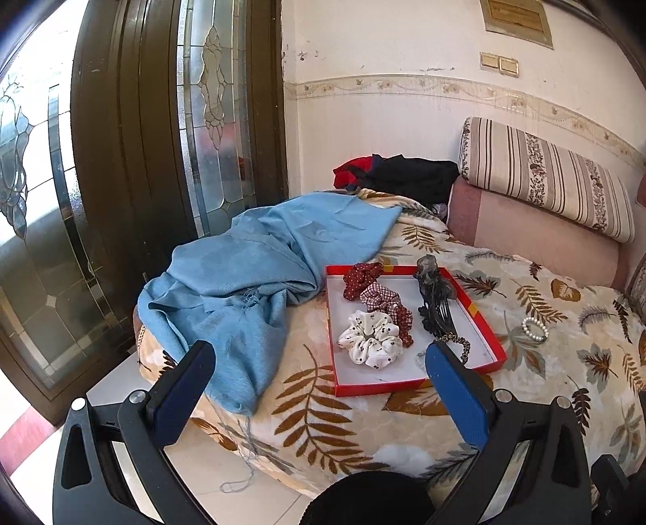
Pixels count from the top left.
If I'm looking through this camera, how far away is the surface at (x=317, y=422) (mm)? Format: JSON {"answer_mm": 260}
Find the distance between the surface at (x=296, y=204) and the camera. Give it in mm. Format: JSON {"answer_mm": 813}
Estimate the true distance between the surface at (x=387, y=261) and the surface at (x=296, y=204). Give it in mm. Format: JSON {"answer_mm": 400}
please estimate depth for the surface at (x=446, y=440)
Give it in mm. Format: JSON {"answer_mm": 215}
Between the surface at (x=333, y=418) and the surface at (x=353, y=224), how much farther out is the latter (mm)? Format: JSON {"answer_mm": 453}
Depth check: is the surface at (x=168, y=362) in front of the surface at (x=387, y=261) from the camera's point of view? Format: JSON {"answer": true}
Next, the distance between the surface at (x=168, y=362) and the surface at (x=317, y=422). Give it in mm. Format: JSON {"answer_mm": 294}
